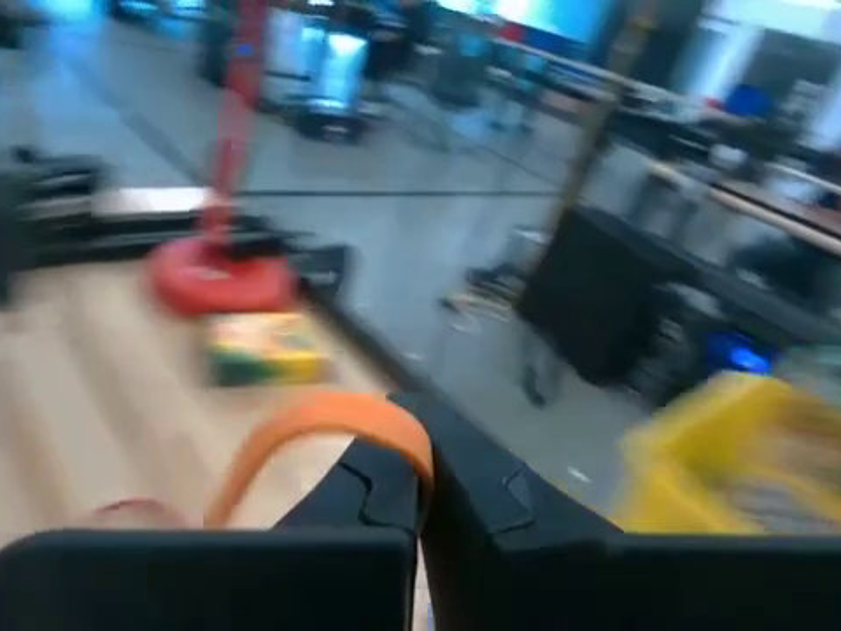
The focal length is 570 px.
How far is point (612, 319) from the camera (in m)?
2.25
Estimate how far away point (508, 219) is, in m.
3.95
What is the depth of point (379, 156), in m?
4.32
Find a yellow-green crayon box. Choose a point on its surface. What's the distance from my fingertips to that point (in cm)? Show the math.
Where the fingertips would meet: at (421, 415), depth: about 10.9 cm
Yellow-green crayon box: at (263, 347), depth: about 49.6 cm
Forward = object depth - fingertip depth = 49.6 - 10.9 = 38.7 cm
Right of the fingertips: about -10.1 cm
Down from the fingertips: about 0.7 cm
Total distance = sqrt(forward^2 + right^2 + down^2) = sqrt(38.7^2 + (-10.1)^2 + 0.7^2) = 40.0 cm
